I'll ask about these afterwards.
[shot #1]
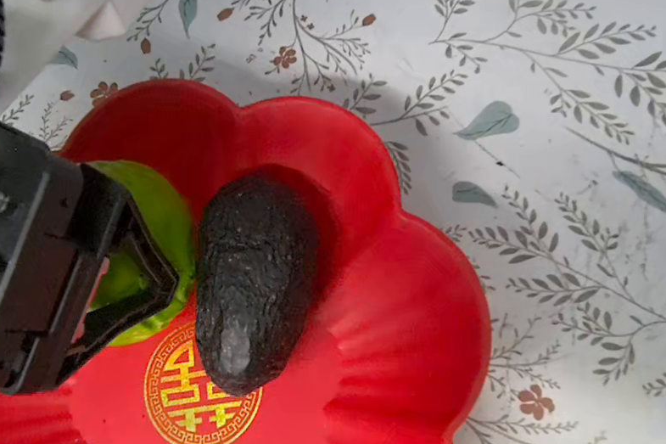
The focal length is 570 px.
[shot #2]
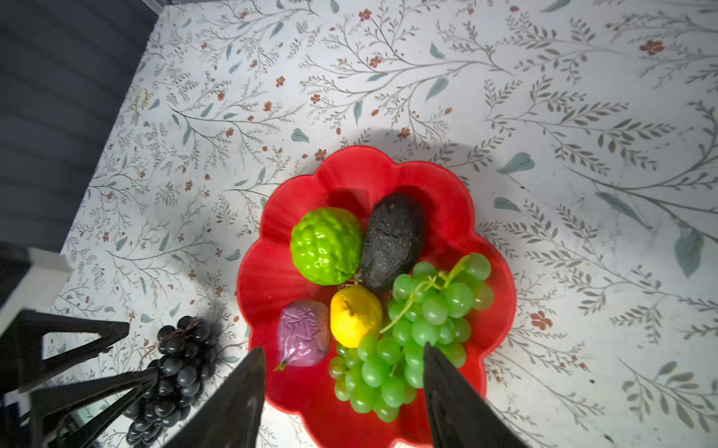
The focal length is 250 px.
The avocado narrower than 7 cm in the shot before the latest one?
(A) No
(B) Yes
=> B
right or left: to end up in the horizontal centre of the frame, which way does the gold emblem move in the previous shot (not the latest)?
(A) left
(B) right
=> B
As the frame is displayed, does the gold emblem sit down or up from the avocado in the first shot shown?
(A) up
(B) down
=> B
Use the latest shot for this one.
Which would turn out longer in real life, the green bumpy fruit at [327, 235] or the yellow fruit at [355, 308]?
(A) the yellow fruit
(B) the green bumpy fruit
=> B
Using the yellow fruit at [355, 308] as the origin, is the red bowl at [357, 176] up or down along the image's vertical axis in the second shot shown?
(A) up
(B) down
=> A
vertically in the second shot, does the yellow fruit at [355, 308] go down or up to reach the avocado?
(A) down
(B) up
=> B
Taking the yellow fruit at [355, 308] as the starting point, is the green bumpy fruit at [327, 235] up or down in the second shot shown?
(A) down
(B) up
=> B
